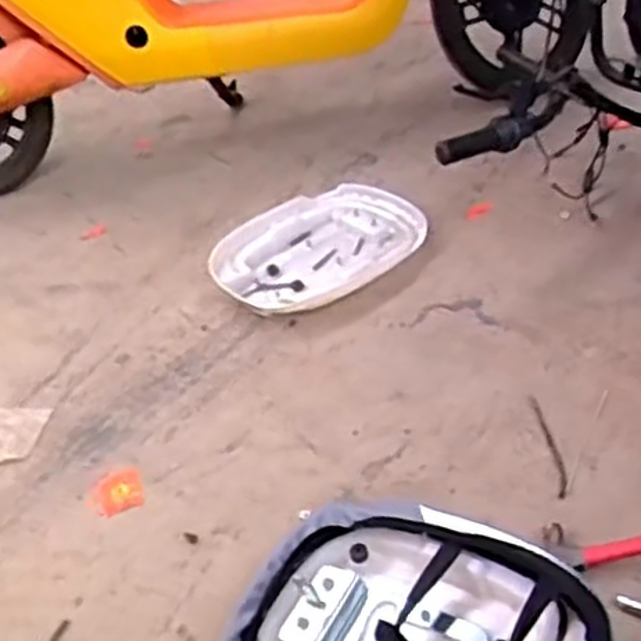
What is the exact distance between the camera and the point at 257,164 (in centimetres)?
179.8

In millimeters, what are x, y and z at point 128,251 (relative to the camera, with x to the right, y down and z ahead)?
(-331, -117, 1616)

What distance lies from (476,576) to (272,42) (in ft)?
3.771

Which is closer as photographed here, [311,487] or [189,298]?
[311,487]

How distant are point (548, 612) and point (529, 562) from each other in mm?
51

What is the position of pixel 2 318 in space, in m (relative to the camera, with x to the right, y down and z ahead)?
(-0.515, -0.001, 1.529)

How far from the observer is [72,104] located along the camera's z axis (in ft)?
7.031

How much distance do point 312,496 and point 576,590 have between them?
16.25 inches

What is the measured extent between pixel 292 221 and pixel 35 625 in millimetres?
794

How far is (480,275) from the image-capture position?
1428mm

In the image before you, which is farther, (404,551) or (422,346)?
(422,346)

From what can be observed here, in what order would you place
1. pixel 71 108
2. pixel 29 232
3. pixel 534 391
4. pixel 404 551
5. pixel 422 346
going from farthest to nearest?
pixel 71 108
pixel 29 232
pixel 422 346
pixel 534 391
pixel 404 551

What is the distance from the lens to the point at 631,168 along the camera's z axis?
5.349 ft

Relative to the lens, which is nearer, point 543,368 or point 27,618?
point 27,618

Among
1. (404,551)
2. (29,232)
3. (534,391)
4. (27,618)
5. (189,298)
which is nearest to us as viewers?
(404,551)

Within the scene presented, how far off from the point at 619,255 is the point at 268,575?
2.667 feet

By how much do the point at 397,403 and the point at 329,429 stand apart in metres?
0.101

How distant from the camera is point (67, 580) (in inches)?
43.09

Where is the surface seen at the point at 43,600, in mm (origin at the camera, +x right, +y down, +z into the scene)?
(-323, 329, 1079)

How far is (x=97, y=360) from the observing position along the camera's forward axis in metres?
1.410

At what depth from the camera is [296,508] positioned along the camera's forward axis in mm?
1119

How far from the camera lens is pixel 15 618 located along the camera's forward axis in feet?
3.508

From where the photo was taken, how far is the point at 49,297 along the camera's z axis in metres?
1.558
